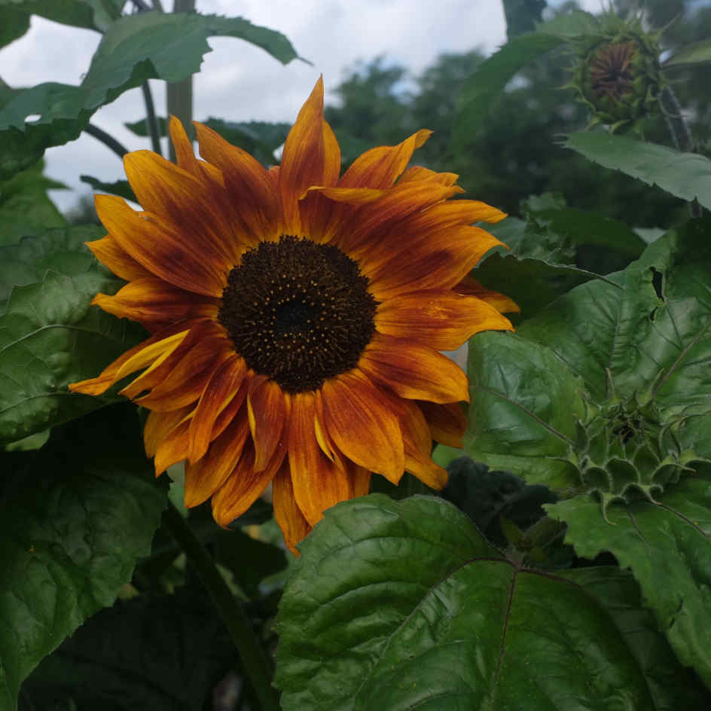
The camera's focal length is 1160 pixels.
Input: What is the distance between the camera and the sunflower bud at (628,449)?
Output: 35.8 centimetres
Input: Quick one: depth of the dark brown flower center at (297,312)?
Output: 42.0 centimetres
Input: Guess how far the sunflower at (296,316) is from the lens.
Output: 42.0 centimetres
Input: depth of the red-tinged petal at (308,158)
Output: 40.5 centimetres
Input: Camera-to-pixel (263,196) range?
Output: 40.9 centimetres
